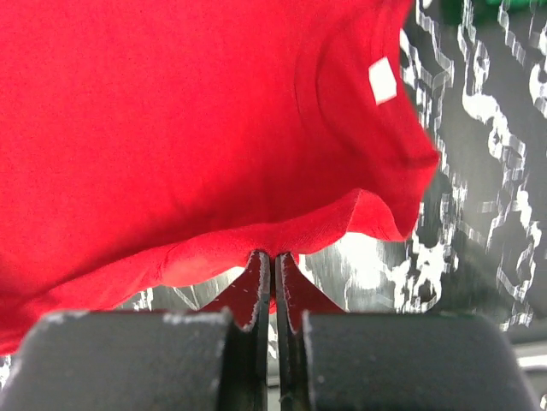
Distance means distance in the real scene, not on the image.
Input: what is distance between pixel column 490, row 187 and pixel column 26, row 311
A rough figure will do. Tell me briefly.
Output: Straight line: 543 mm.
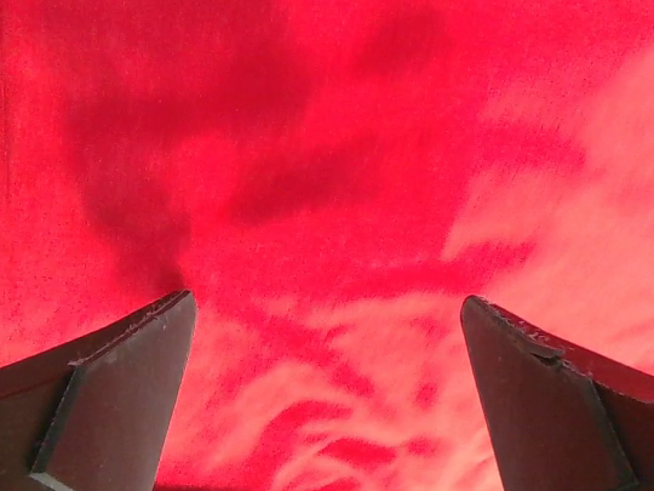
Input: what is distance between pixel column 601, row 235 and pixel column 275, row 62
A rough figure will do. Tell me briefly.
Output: Straight line: 136 mm.
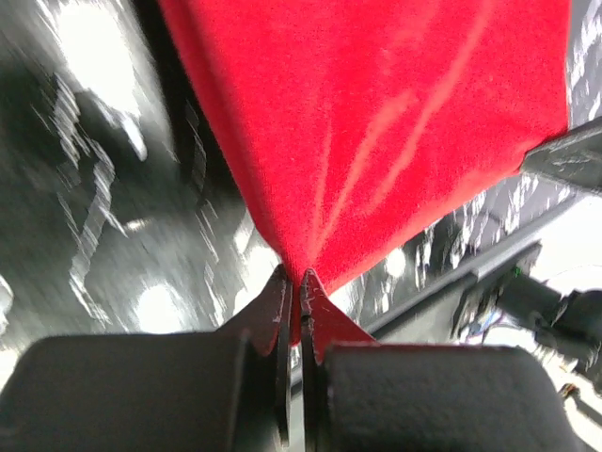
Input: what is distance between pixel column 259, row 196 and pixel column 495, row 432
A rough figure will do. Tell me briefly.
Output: Straight line: 115 mm.
